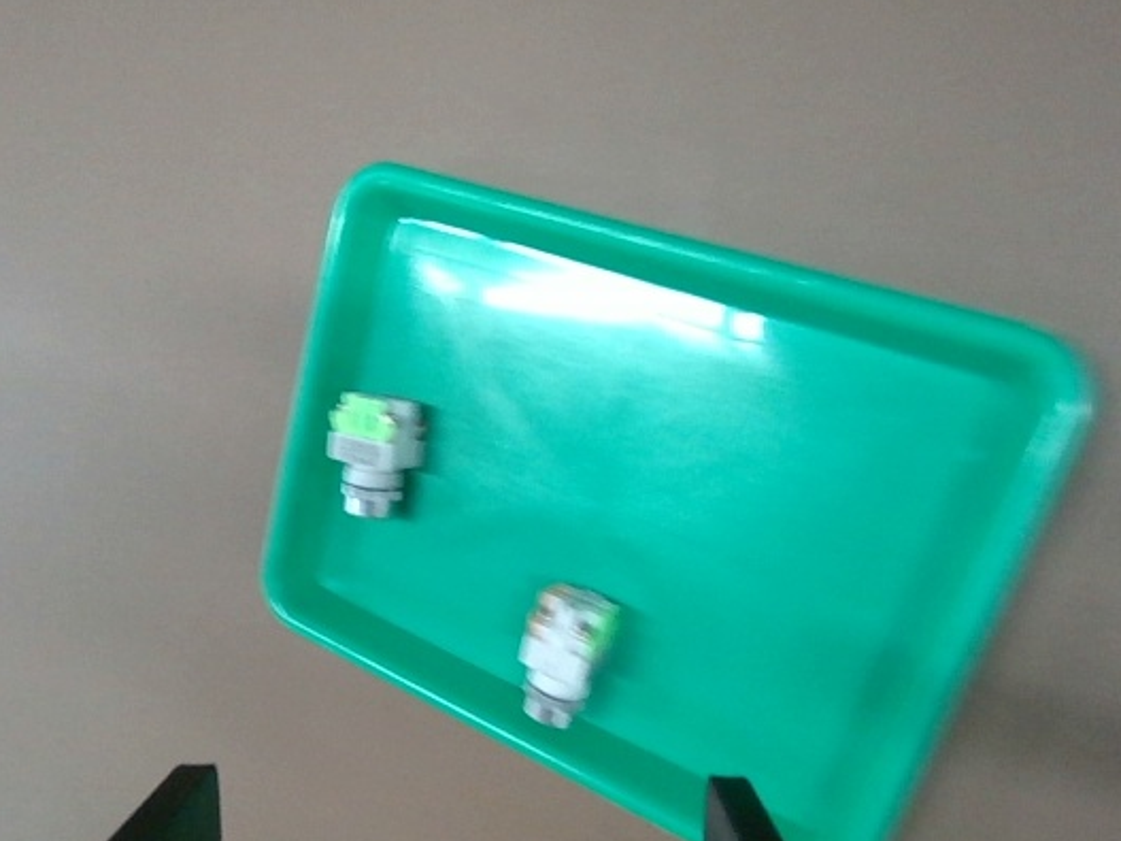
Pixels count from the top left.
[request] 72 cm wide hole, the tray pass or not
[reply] yes
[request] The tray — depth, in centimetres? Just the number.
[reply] 35.5
